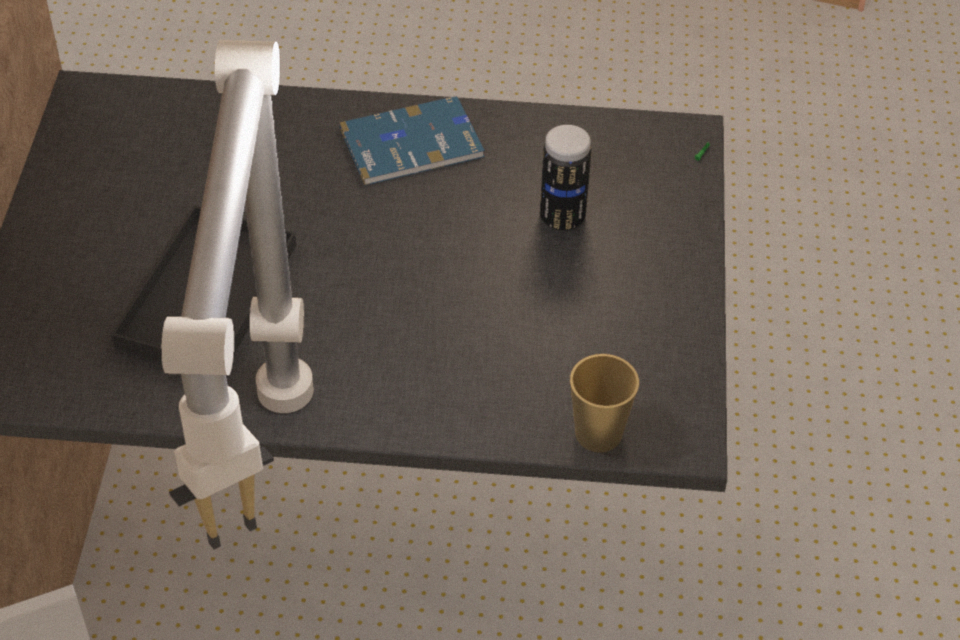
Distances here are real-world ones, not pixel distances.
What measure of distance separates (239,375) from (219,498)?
841 mm

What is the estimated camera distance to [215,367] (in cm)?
161.3

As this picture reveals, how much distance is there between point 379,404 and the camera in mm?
2201

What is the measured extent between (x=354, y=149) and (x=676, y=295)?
1.719 ft

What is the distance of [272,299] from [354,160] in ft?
1.644

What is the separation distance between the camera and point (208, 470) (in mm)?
1692

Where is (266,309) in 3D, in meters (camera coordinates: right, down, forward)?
(-0.257, -0.013, 2.057)

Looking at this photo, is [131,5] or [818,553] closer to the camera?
[818,553]

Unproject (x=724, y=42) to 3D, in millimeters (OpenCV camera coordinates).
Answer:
(550, -624, 3845)

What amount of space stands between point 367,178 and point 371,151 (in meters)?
0.055

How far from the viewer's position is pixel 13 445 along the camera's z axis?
8.282ft

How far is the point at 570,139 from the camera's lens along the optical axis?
7.584ft

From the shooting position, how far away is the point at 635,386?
2.096 meters

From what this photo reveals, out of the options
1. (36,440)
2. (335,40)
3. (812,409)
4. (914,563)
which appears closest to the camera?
(36,440)

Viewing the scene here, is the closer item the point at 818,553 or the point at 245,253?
the point at 245,253

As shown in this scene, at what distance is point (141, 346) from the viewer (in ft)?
7.328

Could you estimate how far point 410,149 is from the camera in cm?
249.1
